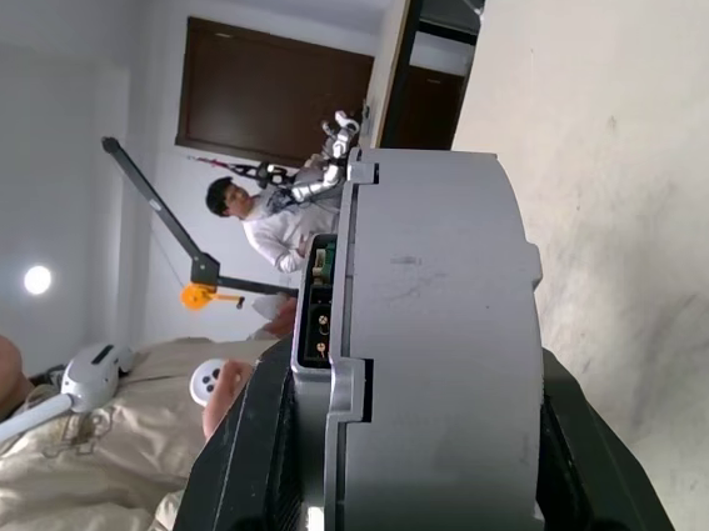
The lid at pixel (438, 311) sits 6.7 centimetres from the camera.
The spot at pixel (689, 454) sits 17.7 centimetres from the camera.
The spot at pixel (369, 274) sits 6.9 centimetres from the camera.
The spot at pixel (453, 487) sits 6.1 centimetres from the camera.
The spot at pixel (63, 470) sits 70.8 centimetres from the camera.
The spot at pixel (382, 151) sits 9.0 centimetres from the camera.
